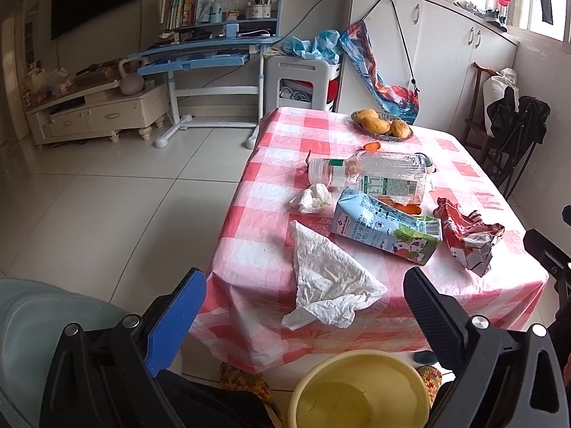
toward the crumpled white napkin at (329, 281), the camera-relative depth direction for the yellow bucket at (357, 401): closer
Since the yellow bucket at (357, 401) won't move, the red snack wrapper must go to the left in the image to meet it.
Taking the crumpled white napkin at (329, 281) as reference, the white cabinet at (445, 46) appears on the right side in the photo.
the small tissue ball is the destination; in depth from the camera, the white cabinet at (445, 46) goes closer
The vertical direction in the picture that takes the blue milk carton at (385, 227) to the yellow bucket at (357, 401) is down.
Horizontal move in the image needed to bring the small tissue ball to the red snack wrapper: right.
